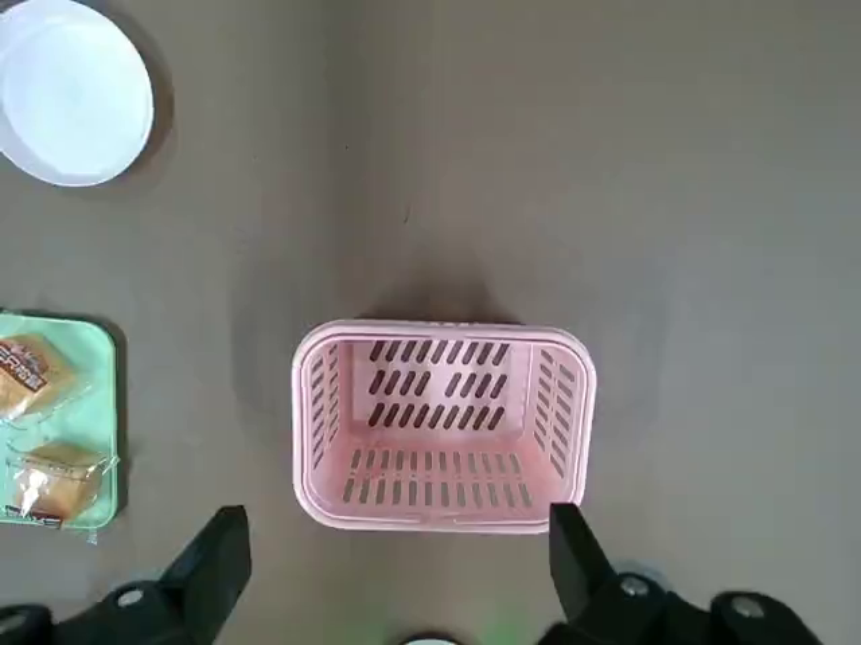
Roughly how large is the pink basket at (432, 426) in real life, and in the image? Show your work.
Actual size ≈ 27.7 cm
Edges: (293, 422), (590, 432)
Apparent size = √((590 - 293)² + (432 - 422)²) = 297 px
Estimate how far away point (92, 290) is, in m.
0.602
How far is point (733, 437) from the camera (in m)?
0.644
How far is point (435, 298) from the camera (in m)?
0.607
